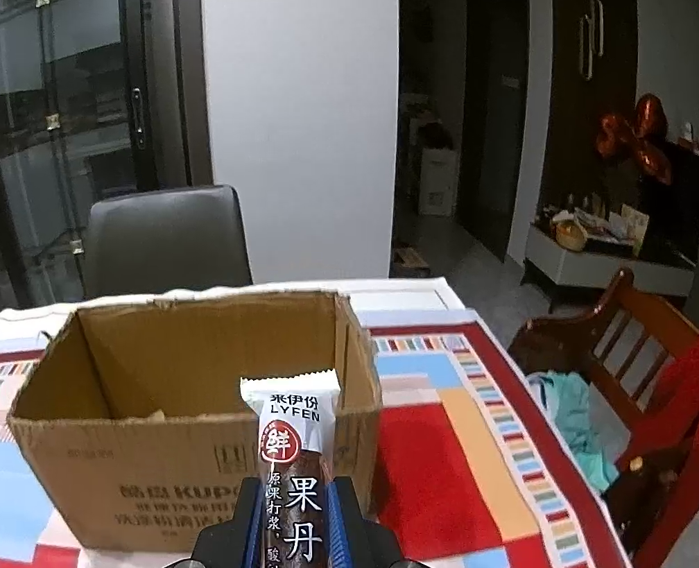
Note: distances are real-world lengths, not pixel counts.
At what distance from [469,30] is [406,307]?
316.9cm

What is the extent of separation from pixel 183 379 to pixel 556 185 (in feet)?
8.239

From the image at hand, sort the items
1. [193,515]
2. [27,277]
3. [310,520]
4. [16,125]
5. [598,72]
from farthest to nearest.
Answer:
[598,72]
[27,277]
[16,125]
[193,515]
[310,520]

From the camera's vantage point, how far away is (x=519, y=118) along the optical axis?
2.537 metres

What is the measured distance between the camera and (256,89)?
1.228m

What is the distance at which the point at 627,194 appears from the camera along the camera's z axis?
7.374ft

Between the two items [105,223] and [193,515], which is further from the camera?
[105,223]

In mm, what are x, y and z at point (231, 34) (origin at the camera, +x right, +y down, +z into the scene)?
(-326, -796, 1134)

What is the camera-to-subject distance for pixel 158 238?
2.940 feet

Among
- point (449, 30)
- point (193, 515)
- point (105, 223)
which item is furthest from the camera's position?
point (449, 30)

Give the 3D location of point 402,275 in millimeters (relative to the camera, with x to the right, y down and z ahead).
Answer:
(243, -42, 1966)

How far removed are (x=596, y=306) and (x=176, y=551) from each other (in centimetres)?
79.7

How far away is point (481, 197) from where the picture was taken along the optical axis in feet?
10.520

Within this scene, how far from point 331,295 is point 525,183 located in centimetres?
253.9

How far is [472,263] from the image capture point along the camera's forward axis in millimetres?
2794

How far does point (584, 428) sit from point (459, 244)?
100.42 inches

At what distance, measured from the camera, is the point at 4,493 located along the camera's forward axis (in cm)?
28.4

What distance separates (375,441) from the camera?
0.760 ft

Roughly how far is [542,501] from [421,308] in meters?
0.365

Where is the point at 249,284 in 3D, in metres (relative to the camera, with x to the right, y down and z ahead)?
(-0.220, -0.003, 0.937)

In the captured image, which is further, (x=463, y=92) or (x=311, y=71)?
(x=463, y=92)

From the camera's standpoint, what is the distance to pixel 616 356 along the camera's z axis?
5.822ft

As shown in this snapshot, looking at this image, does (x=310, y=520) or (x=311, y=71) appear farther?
(x=311, y=71)
